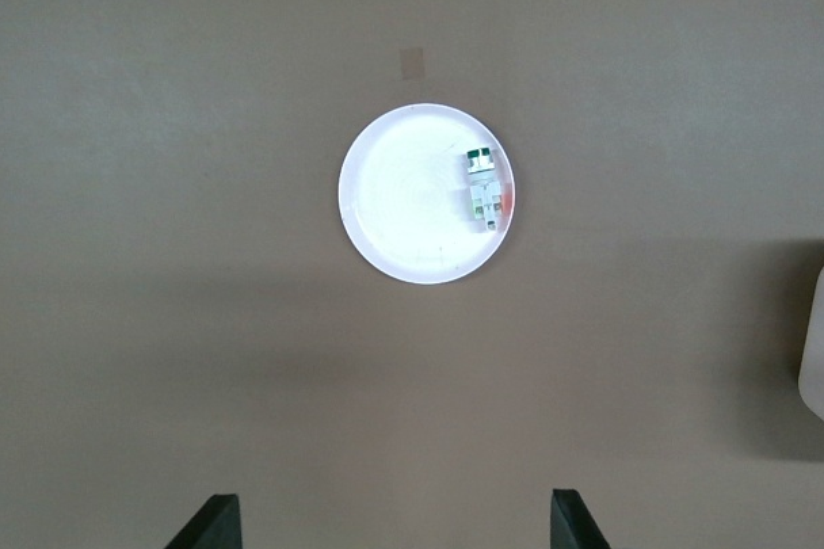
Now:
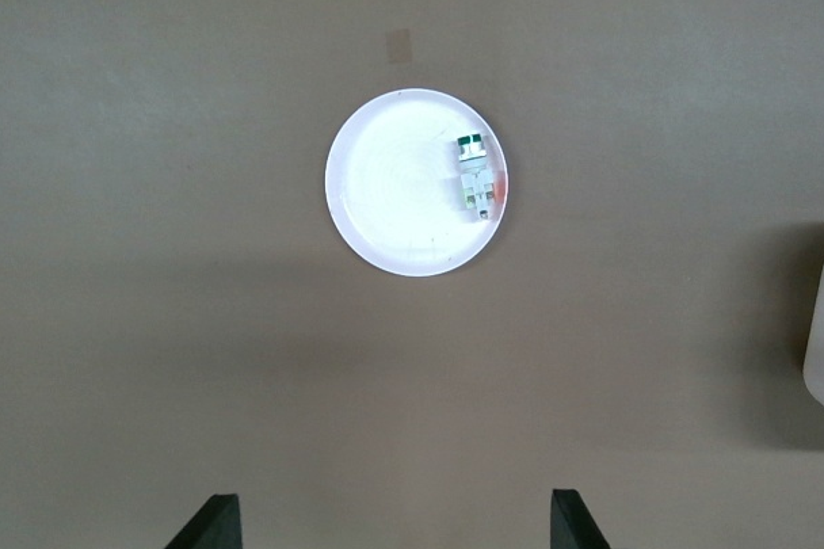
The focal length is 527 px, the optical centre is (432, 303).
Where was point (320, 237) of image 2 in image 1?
[331, 245]
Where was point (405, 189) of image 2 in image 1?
[415, 199]
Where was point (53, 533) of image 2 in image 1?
[56, 533]
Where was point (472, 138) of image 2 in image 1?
[481, 152]
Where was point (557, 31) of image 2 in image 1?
[564, 52]
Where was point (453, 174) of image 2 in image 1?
[462, 185]
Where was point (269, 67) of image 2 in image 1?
[286, 80]
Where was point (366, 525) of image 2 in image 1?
[368, 529]
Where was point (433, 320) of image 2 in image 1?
[439, 327]
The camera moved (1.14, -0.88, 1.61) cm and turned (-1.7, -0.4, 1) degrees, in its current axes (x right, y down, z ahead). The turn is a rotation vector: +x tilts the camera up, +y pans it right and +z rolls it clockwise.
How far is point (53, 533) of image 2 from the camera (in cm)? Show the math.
Match in image 1: (56, 533)
Lens distortion: small
With the camera's turn undone = (56, 533) rotated by (1.7, 0.4, -1) degrees = (70, 520)
Parallax in x = 70 − 53 = 17 px
Pixels from centre = 70 − 432 = -362 px
Depth = (focal length × move right − pixels from centre × move ahead) / parallax = (527 × 1.14 − (-362) × 1.61) / 17 = (600.78 − (-582.82)) / 17 = 1183.6 / 17 = 69.6 cm
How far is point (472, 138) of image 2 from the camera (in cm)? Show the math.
Match in image 1: (481, 152)
Lens distortion: small
With the camera's turn undone = (481, 152) rotated by (1.7, 0.4, -1) degrees = (482, 134)
Parallax in x = 482 − 472 = 10 px
Pixels from centre = 482 − 432 = 50 px
Depth = (focal length × move right − pixels from centre × move ahead) / parallax = (527 × 1.14 − 50 × 1.61) / 10 = (600.78 − 80.5) / 10 = 520.28 / 10 = 52.0 cm
